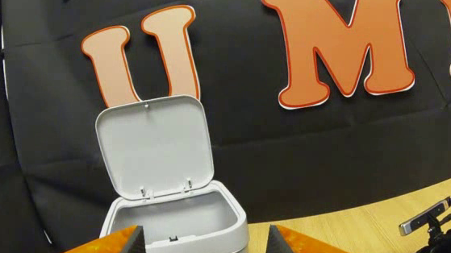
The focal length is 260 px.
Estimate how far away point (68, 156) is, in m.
0.682
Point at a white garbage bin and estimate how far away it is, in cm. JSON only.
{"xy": [186, 211], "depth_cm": 49.8}
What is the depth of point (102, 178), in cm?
69.5
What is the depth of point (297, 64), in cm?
54.8
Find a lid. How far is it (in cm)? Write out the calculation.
Pixel: (154, 132)
Edge pixels: (102, 157), (209, 137)
Apparent span = sqrt((209 - 102)^2 + (157 - 137)^2) = 109 px
Actual span ≈ 20.7 cm
Depth = focal length * actual span / apparent span = 260 * 20.7 / 109 = 49.4 cm
